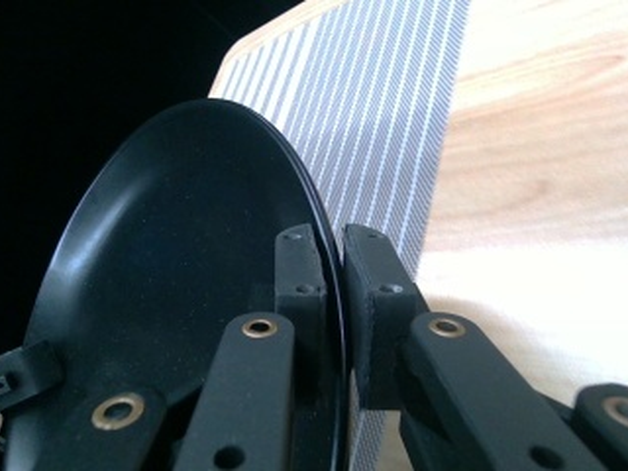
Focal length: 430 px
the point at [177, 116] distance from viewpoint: 184 millimeters.
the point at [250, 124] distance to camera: 153 millimeters.
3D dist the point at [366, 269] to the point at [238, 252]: 87 millimeters.
